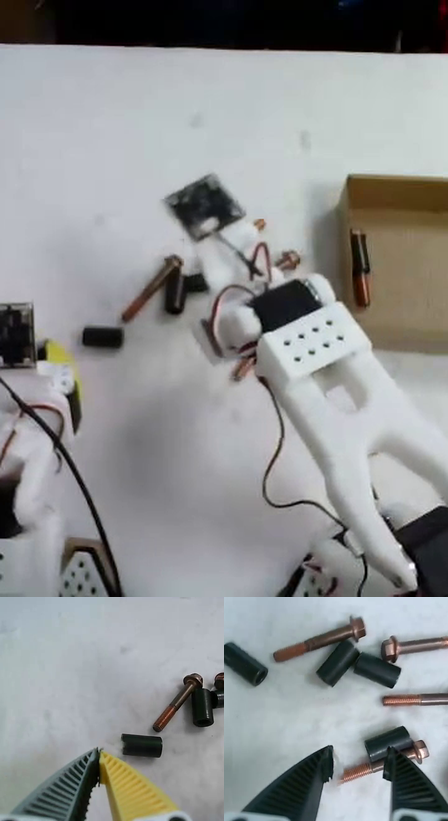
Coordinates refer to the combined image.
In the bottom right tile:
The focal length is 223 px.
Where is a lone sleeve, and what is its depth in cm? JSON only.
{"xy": [242, 664], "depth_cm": 16.4}
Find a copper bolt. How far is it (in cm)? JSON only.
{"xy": [356, 772], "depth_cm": 17.8}
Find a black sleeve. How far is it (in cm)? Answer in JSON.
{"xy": [391, 741], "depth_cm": 16.8}
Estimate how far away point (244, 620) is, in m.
0.18
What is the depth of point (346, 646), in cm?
16.2
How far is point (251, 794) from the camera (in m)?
0.18
